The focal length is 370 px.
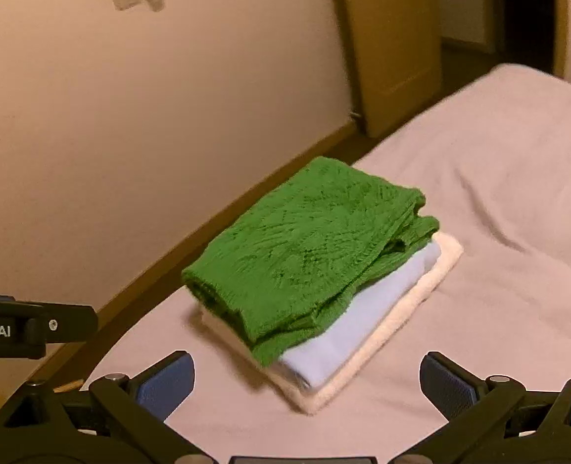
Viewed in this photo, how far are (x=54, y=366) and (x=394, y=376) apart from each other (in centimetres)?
139.4

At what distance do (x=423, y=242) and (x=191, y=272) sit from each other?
0.932 feet

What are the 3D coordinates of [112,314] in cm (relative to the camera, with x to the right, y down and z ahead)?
(-70.0, 31.1, 134.2)

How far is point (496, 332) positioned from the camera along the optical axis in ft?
1.370

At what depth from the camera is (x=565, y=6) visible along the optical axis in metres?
1.152

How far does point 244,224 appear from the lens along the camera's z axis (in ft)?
1.535

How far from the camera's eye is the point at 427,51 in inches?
65.95

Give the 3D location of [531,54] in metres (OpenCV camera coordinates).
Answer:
(1.718, -1.348, 2.010)

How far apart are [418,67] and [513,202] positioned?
1.410m

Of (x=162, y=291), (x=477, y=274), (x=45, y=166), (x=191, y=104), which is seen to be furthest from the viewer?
(x=162, y=291)

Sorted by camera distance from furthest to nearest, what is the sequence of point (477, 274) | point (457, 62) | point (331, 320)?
point (457, 62) > point (477, 274) > point (331, 320)

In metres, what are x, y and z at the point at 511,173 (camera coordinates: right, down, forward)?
(0.417, -0.121, 0.592)

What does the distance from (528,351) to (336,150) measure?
1.422 metres

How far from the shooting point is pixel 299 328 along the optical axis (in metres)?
0.366

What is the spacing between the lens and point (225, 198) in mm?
1482

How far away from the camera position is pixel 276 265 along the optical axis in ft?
1.332

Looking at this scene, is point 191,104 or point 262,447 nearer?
point 262,447

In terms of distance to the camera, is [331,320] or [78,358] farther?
[78,358]

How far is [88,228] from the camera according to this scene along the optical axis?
1145 millimetres

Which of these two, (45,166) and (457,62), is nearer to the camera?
(45,166)

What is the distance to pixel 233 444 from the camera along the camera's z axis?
1.263ft

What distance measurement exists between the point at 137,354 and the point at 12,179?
81.2 cm

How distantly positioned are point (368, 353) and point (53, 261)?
1130 millimetres
